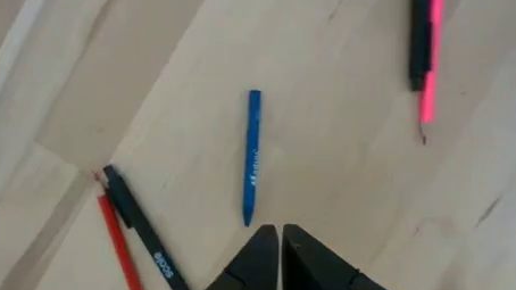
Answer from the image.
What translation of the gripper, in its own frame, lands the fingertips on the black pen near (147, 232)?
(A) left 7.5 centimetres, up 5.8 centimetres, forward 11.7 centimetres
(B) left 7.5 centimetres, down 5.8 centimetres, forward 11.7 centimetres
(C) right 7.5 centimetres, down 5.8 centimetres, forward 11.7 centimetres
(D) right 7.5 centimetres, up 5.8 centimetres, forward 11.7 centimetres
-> B
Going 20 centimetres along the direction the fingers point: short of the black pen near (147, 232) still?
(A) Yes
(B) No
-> B
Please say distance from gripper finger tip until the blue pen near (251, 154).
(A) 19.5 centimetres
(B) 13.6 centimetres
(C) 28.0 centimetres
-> B
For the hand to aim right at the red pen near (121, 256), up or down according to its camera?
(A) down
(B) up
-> A
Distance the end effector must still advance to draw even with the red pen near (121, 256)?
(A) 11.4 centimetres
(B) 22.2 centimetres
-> A
